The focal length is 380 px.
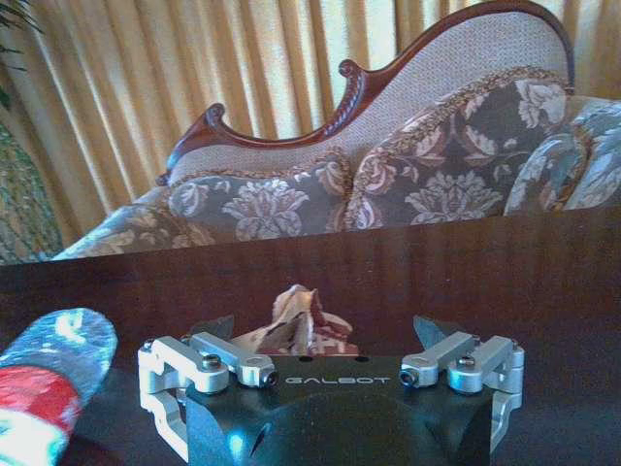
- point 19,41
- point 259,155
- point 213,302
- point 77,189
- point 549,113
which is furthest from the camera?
point 77,189

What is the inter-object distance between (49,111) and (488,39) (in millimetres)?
2312

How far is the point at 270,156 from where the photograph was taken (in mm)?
1566

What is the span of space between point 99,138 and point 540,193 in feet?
7.467

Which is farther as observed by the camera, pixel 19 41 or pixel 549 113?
pixel 19 41

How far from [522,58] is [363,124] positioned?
1.941ft

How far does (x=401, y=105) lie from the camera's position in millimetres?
1436

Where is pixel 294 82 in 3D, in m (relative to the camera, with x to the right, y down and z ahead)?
(-0.062, -0.810, 2.005)

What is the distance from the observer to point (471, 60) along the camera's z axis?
1.344 m

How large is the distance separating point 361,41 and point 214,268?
5.961 ft

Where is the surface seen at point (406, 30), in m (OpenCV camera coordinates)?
(0.492, -1.006, 1.854)

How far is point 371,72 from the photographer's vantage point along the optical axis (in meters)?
1.491

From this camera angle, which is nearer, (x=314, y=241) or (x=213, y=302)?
(x=213, y=302)

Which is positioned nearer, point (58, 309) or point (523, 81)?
point (58, 309)

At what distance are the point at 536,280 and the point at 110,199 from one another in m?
2.541

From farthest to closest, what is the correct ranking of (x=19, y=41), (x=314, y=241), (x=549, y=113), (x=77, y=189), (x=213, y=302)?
1. (x=77, y=189)
2. (x=19, y=41)
3. (x=549, y=113)
4. (x=314, y=241)
5. (x=213, y=302)

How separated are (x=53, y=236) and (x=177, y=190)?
2.713 ft

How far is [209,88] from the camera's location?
2068 mm

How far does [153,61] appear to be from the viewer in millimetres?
2032

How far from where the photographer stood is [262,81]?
203.1 cm

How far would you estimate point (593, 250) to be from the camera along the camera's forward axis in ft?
1.113

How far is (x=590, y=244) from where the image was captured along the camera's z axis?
34.9 cm

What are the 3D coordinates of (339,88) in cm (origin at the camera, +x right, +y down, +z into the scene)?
(17.3, -76.7, 198.7)
